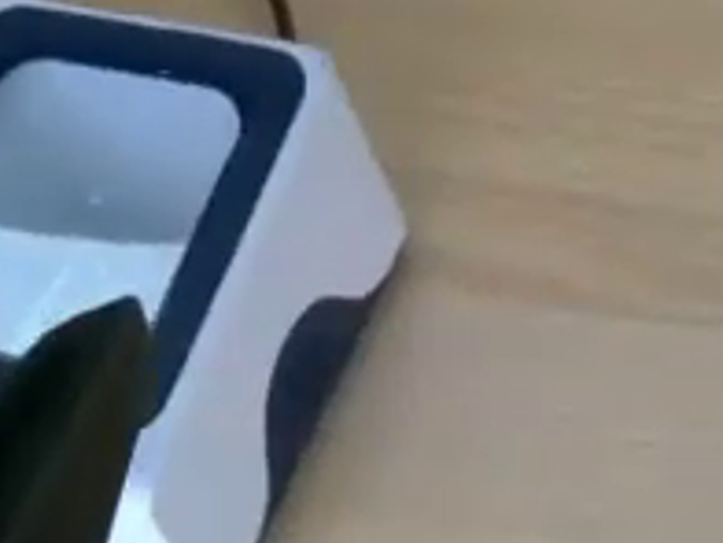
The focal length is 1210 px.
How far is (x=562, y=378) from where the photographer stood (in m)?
0.283

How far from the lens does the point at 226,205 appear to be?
0.245m

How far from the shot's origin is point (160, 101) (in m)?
0.262

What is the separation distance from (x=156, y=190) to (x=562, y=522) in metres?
0.111

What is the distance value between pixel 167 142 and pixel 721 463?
13.8 centimetres

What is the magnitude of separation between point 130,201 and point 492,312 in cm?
9.3

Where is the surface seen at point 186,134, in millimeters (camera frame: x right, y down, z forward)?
(-34, -27, 257)

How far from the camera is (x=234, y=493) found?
249 millimetres

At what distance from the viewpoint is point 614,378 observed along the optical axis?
11.01 inches

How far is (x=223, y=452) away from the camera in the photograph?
24.3 centimetres

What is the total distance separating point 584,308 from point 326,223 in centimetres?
7.0

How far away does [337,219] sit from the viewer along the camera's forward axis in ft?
0.882

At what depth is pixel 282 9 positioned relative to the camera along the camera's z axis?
369 millimetres

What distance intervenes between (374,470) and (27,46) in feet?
0.395

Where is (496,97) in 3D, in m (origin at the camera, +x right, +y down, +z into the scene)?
(0.038, -0.048, 0.338)

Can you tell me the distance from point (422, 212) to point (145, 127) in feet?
0.284

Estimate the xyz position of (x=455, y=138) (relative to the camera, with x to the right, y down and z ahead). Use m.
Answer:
(0.027, -0.036, 0.333)

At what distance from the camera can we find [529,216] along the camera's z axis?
12.31 inches
